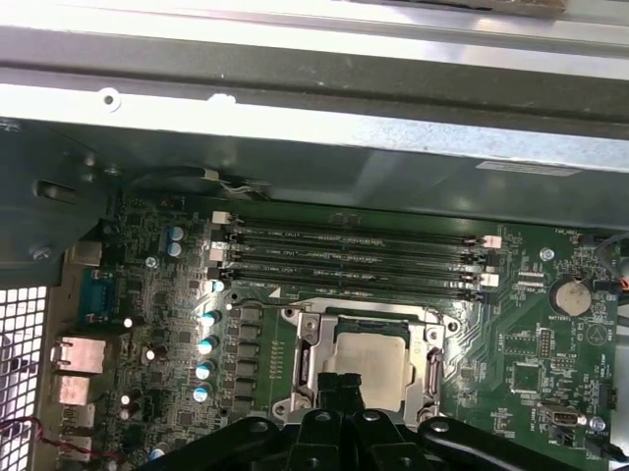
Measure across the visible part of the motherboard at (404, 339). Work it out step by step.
Physical span: about 30.0 cm
Endpoints: (77, 330), (614, 346)
Apparent span = sqrt((614 - 77)^2 + (346 - 330)^2) = 537 px
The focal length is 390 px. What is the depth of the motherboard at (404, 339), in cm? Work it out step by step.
Depth = focal length * physical span / apparent span = 390 * 30.0 / 537 = 21.8 cm
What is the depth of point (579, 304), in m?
0.218
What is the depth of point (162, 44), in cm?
7.7
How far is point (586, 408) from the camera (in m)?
0.222
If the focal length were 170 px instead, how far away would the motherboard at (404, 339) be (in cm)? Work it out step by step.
Depth = focal length * physical span / apparent span = 170 * 30.0 / 537 = 9.5 cm
